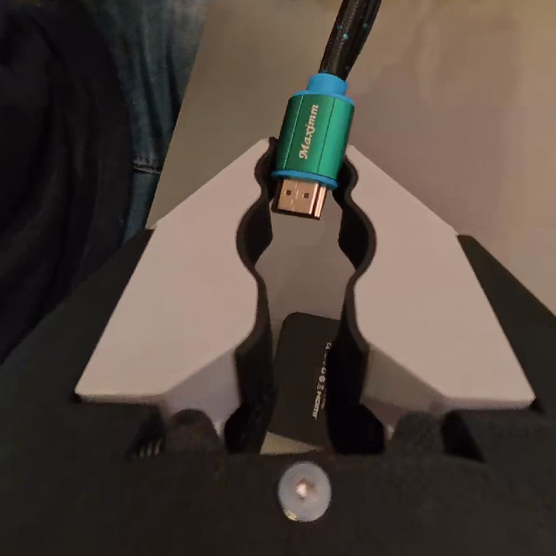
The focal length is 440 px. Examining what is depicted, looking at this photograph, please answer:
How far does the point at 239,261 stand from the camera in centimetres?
8.8

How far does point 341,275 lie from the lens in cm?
26.3

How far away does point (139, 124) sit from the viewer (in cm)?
35.7

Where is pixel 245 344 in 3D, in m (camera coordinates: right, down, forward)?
(-0.005, 0.010, 0.075)

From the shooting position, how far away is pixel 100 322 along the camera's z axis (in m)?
0.08

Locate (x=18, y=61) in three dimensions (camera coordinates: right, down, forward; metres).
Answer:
(-0.180, -0.152, 0.291)

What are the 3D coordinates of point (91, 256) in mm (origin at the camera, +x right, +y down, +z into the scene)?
(-135, -20, 332)

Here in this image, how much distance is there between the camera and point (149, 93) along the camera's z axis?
364 millimetres

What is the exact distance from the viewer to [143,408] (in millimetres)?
68

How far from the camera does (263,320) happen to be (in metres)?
0.08

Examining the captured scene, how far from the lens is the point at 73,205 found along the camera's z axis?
0.32 metres

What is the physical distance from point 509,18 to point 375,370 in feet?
1.02

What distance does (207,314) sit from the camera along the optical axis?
0.260ft
